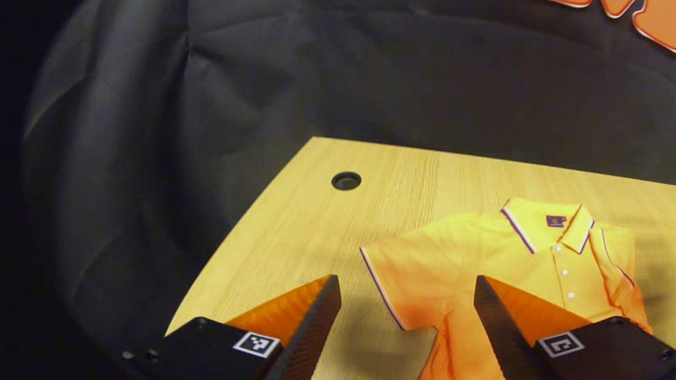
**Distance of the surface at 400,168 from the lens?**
Approx. 374 mm

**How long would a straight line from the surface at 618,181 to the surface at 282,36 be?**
Approx. 734 mm

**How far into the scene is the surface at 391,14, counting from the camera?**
Approx. 304 mm

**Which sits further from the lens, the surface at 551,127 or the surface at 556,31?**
The surface at 551,127

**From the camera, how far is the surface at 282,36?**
Approx. 393 mm

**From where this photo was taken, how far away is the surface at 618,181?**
Approx. 279 mm

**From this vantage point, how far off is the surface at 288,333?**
Approx. 93 mm

